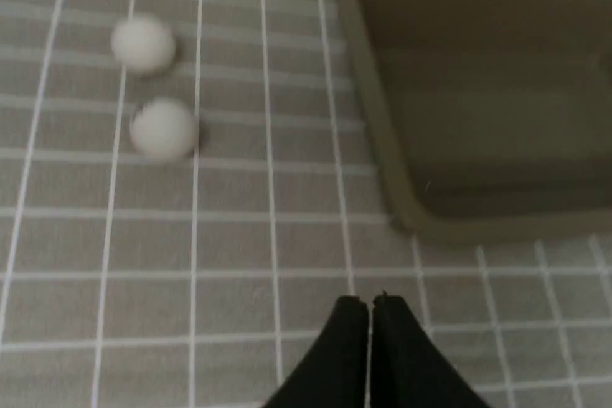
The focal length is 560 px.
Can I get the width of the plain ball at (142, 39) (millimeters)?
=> 44 millimeters
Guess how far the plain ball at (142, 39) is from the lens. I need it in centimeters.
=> 40.3 centimeters
